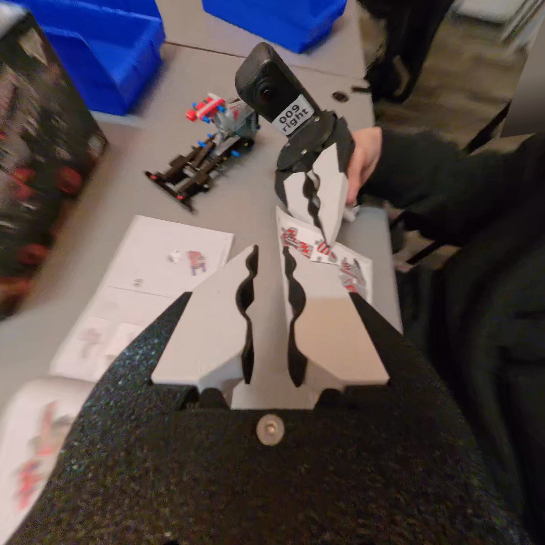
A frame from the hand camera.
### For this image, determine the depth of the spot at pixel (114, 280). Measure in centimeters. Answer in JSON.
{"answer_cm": 25.8}

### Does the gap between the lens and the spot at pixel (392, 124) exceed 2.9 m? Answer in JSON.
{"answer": false}

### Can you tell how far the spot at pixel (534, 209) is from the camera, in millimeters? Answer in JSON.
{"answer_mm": 237}

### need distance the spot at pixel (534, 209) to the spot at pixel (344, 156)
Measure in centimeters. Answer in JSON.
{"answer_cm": 21.6}

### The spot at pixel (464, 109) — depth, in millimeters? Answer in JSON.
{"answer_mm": 1856}

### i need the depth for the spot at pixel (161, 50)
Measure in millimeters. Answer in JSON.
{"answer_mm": 452}

